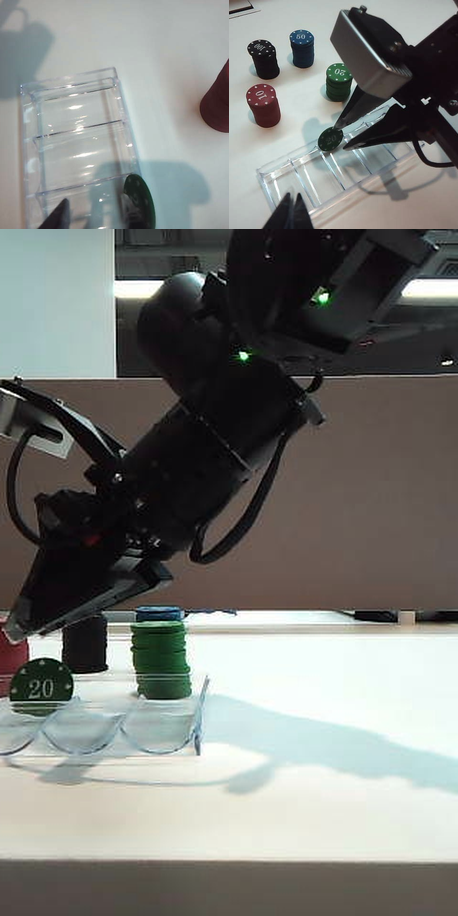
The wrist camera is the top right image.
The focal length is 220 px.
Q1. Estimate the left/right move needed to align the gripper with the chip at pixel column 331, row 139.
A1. Close to 3.0 centimetres to the right.

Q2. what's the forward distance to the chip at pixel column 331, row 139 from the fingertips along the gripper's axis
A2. Something like 17.0 centimetres.

